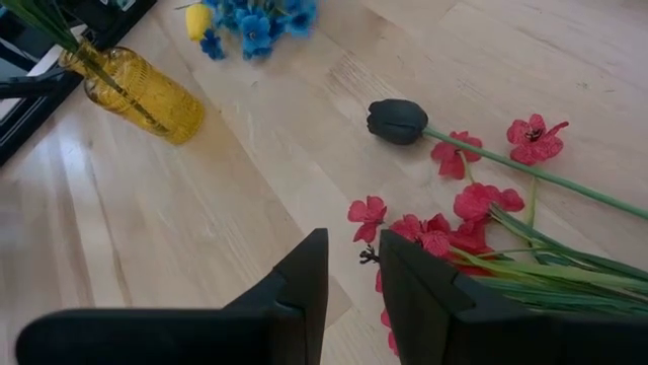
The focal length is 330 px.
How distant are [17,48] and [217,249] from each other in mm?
2769

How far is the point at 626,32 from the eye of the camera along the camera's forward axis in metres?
0.221

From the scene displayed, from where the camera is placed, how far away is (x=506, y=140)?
0.230 m

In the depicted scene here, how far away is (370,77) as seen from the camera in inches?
11.75

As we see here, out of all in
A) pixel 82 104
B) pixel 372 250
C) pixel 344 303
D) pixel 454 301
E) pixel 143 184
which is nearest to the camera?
pixel 454 301

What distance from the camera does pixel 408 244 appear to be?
9.1cm

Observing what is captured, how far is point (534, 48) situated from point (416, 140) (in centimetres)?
11.0

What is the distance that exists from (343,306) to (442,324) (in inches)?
7.38

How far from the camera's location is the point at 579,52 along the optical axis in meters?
0.229

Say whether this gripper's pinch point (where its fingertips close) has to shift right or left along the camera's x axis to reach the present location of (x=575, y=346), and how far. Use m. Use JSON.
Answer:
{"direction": "right", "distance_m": 0.017}

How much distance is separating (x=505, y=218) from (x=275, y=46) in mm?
295

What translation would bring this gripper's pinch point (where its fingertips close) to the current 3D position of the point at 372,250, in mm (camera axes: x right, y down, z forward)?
(17, 21, 85)

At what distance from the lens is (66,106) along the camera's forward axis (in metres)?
0.536

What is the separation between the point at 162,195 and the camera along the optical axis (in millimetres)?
363

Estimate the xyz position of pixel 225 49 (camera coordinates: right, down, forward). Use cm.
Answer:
(-12.5, -16.9, 40.5)

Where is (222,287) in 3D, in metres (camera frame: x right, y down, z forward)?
(-0.092, 0.091, 0.289)

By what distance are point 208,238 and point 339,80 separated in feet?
0.650

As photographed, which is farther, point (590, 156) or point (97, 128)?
point (97, 128)

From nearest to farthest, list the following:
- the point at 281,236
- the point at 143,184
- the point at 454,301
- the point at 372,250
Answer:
1. the point at 454,301
2. the point at 372,250
3. the point at 281,236
4. the point at 143,184

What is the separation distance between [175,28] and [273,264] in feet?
1.303

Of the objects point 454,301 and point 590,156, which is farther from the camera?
point 590,156

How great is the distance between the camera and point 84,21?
1.619ft

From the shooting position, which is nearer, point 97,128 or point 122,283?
point 122,283

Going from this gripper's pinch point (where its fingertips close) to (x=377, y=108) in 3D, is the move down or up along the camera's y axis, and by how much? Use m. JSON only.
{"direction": "up", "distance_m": 0.077}

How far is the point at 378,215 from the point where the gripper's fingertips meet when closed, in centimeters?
12.3

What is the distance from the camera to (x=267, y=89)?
349 mm

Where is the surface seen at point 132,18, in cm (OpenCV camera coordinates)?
(-31.3, -26.8, 52.2)
